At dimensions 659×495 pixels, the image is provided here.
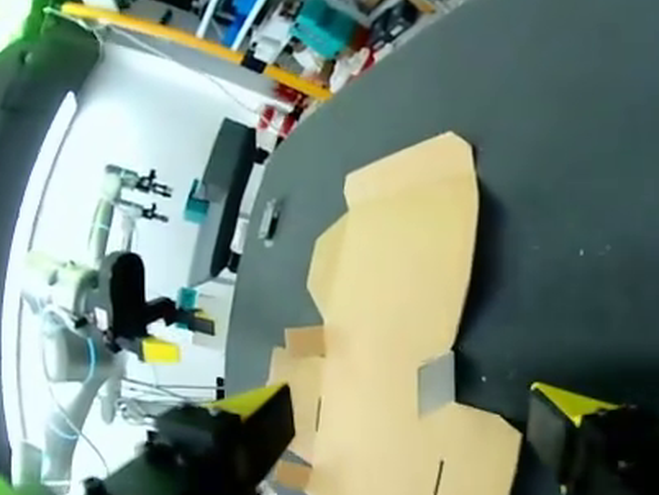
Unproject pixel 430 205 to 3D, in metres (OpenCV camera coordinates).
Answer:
(0.088, -0.037, 0.291)

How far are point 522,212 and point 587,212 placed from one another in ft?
0.163

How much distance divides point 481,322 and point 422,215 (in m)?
0.116

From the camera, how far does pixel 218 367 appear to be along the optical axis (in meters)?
2.997

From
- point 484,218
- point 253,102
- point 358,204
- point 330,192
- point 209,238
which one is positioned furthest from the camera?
point 253,102

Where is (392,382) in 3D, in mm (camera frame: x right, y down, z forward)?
(51, 117, 276)

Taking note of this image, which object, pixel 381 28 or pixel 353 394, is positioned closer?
pixel 353 394

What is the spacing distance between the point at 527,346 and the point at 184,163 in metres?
3.468

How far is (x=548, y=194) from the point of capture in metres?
0.191

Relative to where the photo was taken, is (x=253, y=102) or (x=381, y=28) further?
(x=253, y=102)

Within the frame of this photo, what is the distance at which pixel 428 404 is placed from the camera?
0.638 feet

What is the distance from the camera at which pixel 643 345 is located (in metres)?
0.114

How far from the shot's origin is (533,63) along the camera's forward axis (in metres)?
0.223

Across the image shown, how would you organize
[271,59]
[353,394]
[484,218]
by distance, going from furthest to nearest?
[271,59] > [353,394] > [484,218]

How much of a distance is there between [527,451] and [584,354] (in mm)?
70

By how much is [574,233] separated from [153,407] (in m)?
2.017

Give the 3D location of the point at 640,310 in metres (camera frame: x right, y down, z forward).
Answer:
(0.157, 0.033, 0.120)

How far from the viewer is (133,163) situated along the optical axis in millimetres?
2900

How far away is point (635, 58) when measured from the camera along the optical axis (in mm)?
138

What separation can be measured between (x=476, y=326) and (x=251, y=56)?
993 millimetres

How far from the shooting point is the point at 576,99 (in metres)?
0.181

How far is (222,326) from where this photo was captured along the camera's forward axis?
9.161ft

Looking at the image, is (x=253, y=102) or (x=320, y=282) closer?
(x=320, y=282)
